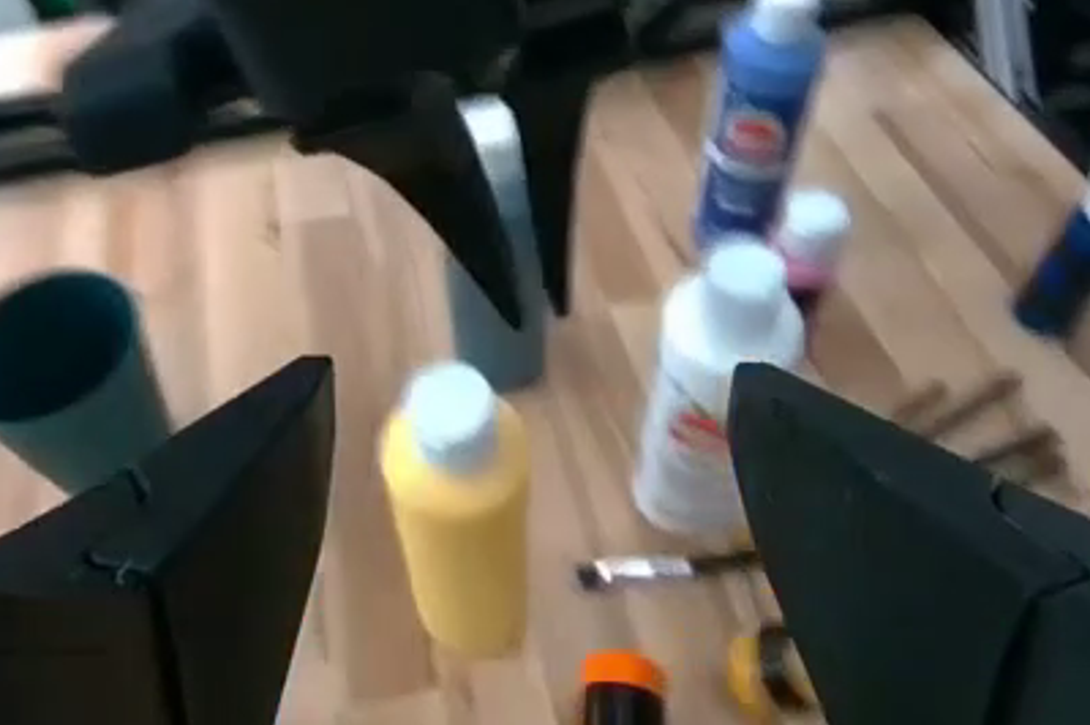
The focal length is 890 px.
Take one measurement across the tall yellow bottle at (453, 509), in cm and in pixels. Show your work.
True size ≈ 4.3 cm
Edges: (393, 509), (524, 509)
Apparent size = 524 - 393 = 131 px
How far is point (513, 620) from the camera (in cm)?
36.0
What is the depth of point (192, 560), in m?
0.06
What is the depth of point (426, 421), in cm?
26.9
